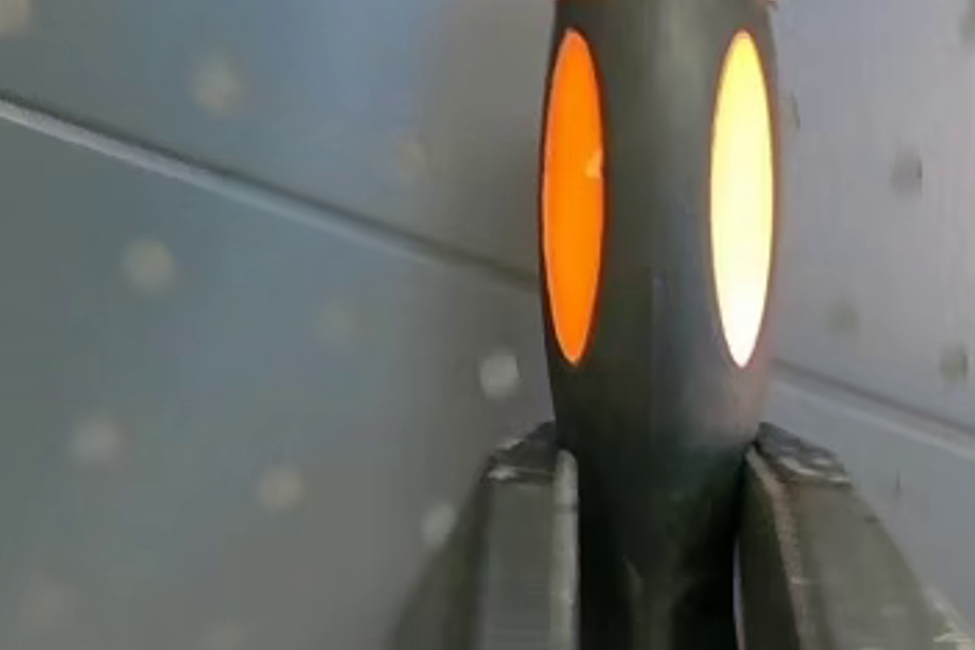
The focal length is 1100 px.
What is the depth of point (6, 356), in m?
0.14
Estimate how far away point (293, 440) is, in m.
0.15
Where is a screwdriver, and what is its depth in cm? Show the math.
Position in the image: (654, 315)
Edge pixels: (543, 325), (765, 325)
Size in the image = 765 - 543 = 222 px
Actual size ≈ 2.3 cm
Depth = focal length · actual size / size in the image = 1100 · 2.3 / 222 = 11.4 cm
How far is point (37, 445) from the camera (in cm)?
14.0
